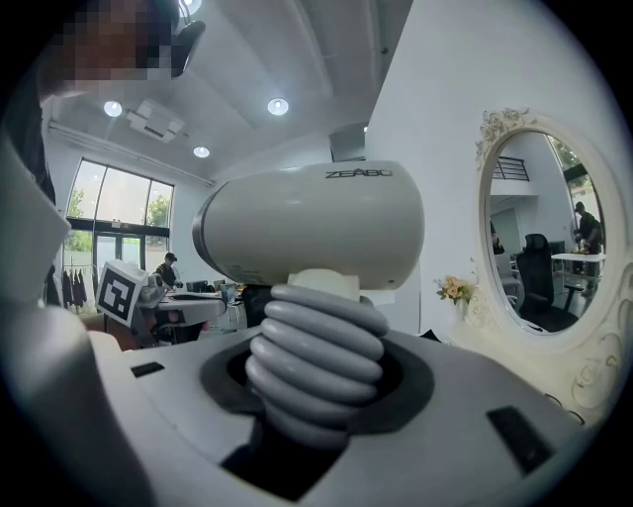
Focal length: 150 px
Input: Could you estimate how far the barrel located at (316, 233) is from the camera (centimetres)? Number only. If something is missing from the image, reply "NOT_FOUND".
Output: 7.9
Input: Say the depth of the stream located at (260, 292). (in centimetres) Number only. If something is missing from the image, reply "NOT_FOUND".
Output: NOT_FOUND
